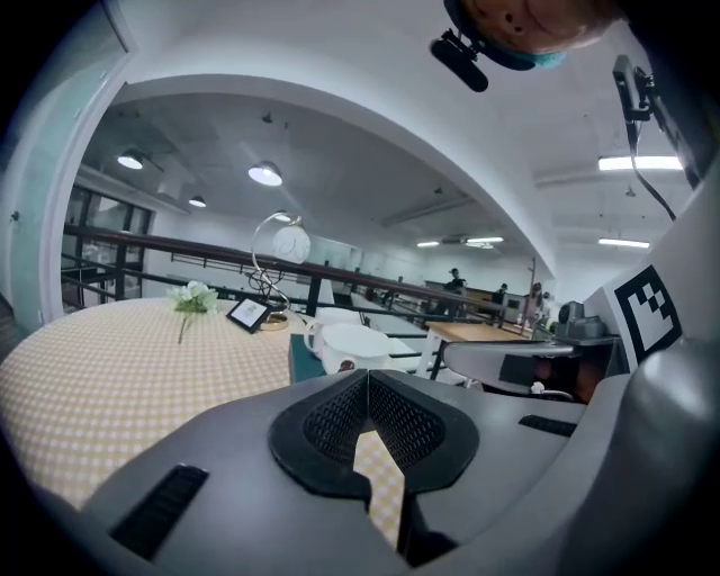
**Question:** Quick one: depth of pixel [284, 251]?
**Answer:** Roughly 51.8 centimetres

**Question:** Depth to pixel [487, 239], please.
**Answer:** Roughly 449.7 centimetres

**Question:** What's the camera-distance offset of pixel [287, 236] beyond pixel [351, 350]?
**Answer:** Roughly 31.4 centimetres

